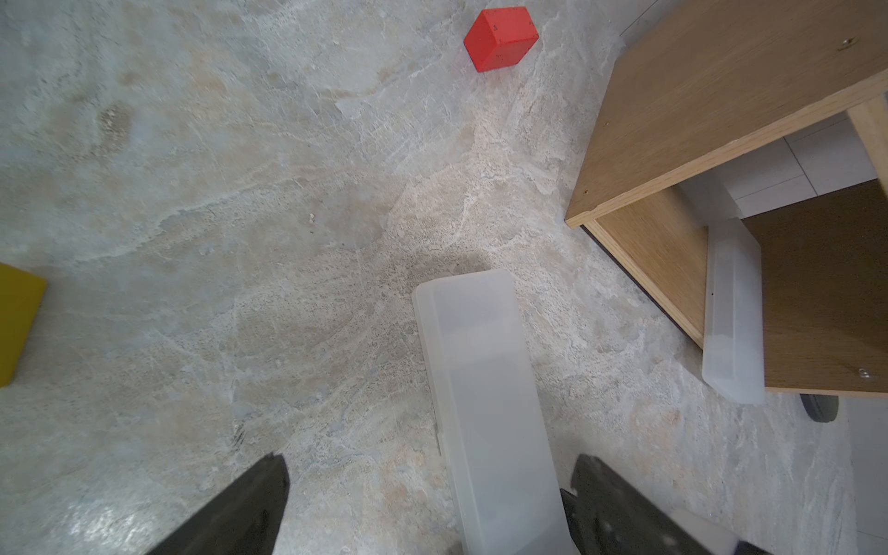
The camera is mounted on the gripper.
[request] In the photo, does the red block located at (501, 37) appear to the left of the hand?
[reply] no
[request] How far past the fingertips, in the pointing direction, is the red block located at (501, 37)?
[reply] 24.2 centimetres
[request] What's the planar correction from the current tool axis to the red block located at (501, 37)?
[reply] 5.5 centimetres to the right, 14.4 centimetres up
